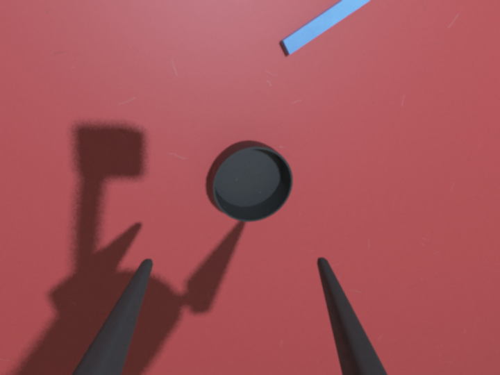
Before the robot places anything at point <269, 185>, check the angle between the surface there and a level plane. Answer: around 0 degrees
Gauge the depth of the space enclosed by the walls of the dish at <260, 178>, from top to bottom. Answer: around 18 mm
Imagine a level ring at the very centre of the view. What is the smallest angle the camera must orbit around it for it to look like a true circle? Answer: around 28 degrees
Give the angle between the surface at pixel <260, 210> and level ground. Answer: around 86 degrees
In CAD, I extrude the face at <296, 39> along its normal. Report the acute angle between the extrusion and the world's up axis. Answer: around 0 degrees
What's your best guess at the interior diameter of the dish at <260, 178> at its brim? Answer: around 52 mm
